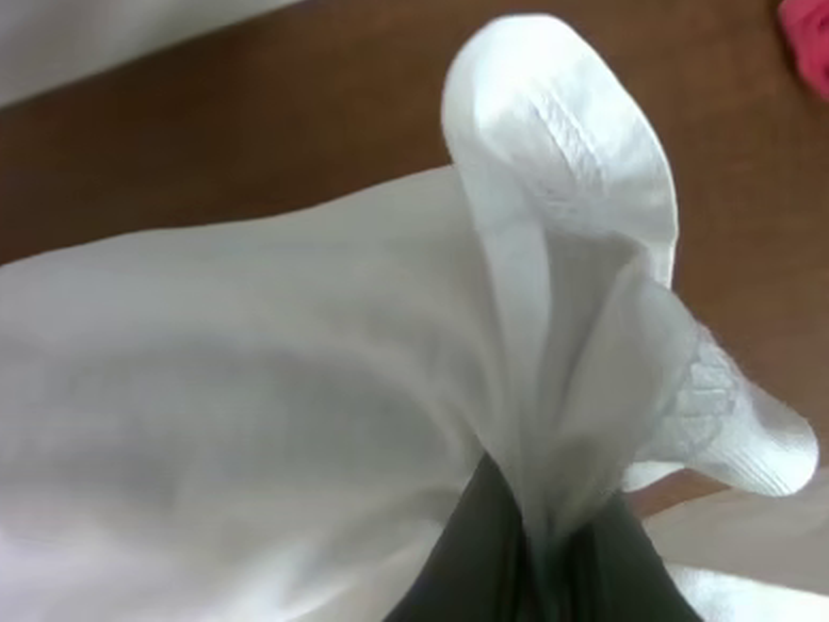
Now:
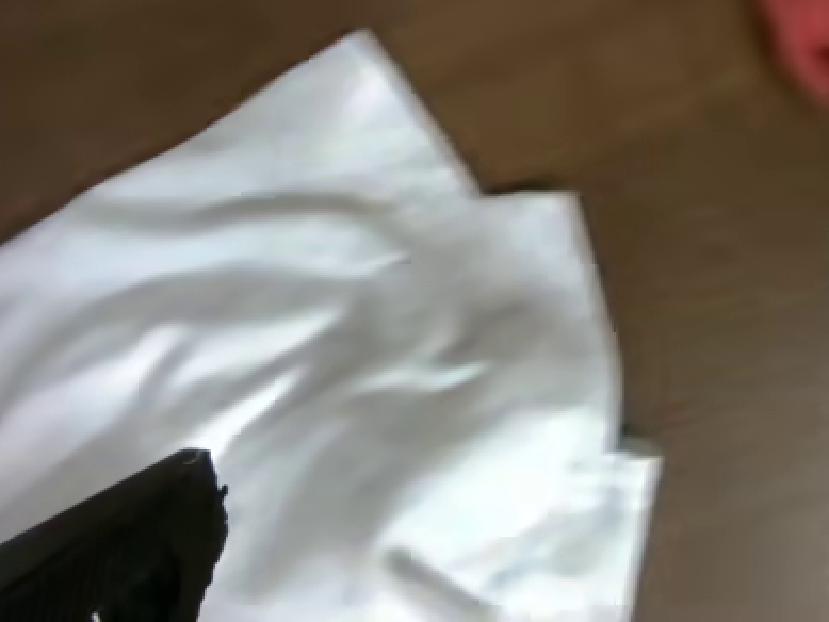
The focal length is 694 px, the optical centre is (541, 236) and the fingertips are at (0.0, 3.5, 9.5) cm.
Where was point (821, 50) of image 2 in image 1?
[825, 67]
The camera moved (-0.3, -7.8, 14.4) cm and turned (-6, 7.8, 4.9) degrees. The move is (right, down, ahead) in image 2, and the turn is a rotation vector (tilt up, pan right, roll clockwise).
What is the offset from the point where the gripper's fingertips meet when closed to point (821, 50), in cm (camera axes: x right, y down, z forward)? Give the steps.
In image 1: (825, 67)
Lens distortion: small
Corrected for the turn = (825, 67) rotated by (6, -7.8, -4.9) degrees = (709, -23)
Parallax in x = 709 − 821 = -112 px
Pixels from centre = 709 − 541 = 168 px
Depth = (focal length × move right − pixels from centre × move ahead) / parallax = (694 × (-0.3) − 168 × 14.4) / (-112) = (-208.2 − 2419.2) / (-112) = -2627.4 / (-112) = 23.5 cm
Right of the camera = (x − centre x) × depth / focal length = (821 − 541) × 23.5 / 694 = 9.5 cm
Down from the camera = (y − centre y) × depth / focal length = (50 − 236) × 23.5 / 694 = -6.3 cm
From the fingertips = (right, down, depth) − fingertips = (9.5, -6.3, 23.5) − (0.0, 3.5, 9.5) = (9.5, -9.8, 14.0) cm
Would closing now pinch that exact spot? no
